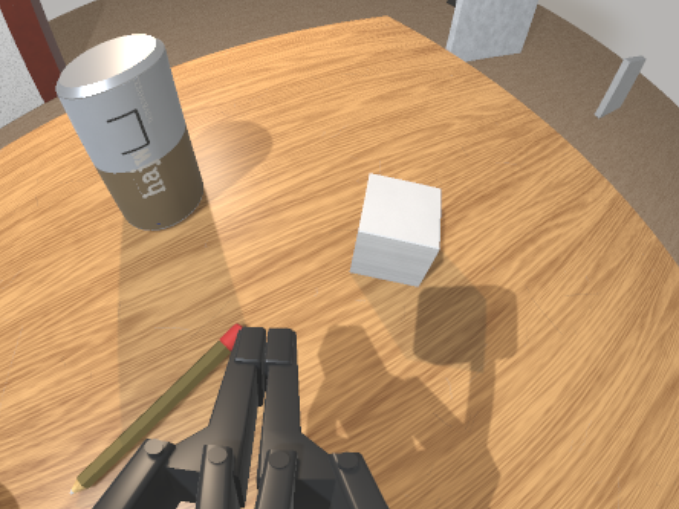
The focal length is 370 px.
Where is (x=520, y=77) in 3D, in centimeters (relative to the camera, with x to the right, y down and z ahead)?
(117.3, -109.9, 193.3)

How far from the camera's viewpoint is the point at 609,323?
225mm

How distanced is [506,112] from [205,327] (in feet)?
1.183

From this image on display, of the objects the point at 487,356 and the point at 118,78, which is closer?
the point at 118,78

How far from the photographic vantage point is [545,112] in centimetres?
173.7

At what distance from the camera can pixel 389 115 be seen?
0.322 metres

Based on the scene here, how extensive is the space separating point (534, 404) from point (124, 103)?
0.934 feet

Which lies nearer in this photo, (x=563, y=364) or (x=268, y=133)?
(x=563, y=364)

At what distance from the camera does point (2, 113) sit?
136.9cm

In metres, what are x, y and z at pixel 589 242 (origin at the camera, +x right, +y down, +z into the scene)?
(0.216, -0.010, 0.264)

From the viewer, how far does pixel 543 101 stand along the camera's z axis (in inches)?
71.01

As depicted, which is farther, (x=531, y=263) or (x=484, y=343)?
(x=531, y=263)

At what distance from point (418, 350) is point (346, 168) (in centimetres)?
14.8

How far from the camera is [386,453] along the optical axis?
0.569 ft

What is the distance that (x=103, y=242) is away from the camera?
0.739ft

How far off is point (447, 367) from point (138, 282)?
0.659ft

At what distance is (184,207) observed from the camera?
229 millimetres
